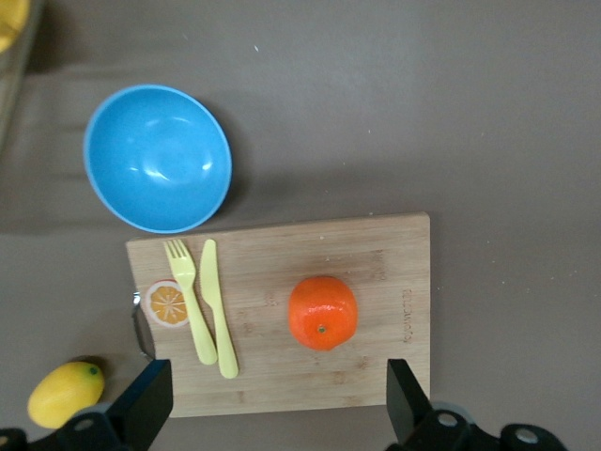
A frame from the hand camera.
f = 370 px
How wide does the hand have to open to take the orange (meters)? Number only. 0.071
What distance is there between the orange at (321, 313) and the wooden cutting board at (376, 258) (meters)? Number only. 0.090
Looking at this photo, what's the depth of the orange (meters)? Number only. 0.351
